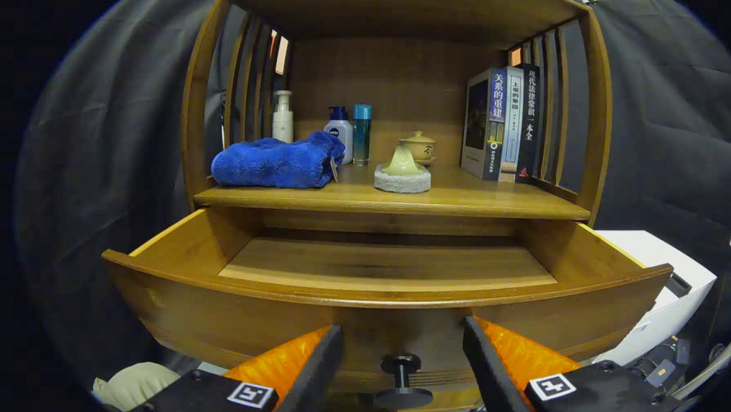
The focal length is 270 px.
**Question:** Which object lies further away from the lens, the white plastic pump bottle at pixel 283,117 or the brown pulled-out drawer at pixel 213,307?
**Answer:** the white plastic pump bottle

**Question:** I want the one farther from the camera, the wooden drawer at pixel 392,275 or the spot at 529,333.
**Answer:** the wooden drawer at pixel 392,275

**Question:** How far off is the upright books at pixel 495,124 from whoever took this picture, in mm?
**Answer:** approximately 390 millimetres

